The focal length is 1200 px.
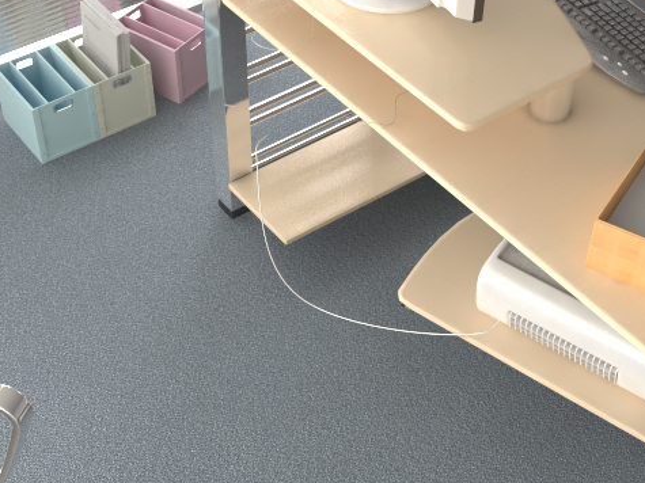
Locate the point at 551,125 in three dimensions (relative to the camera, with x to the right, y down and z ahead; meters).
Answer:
(0.46, -0.23, 2.39)

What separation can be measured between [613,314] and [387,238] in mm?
1213

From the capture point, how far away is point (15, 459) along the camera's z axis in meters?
1.95

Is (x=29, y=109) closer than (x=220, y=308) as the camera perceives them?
No

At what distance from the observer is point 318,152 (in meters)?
3.23

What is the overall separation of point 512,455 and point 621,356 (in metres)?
0.43

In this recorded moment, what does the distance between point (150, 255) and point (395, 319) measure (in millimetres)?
668

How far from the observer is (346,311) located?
3.02 meters

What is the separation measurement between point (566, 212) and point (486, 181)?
16 cm

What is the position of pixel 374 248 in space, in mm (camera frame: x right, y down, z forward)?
(136, 19, 3169)

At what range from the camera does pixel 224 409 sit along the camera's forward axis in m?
2.80

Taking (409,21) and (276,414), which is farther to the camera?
(276,414)

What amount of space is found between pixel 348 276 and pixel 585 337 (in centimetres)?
82

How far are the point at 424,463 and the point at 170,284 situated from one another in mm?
818

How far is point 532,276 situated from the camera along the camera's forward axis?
2.52m

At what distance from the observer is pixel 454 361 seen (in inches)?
114

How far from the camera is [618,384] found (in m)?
2.48

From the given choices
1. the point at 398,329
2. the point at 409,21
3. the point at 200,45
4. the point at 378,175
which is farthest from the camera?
the point at 200,45

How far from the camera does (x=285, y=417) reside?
9.14ft

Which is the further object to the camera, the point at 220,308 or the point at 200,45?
the point at 200,45

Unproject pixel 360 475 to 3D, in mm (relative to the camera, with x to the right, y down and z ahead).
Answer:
(84, 515, 2677)

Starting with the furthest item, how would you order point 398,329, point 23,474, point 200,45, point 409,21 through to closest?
point 200,45
point 398,329
point 23,474
point 409,21

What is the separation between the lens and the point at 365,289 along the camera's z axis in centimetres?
307
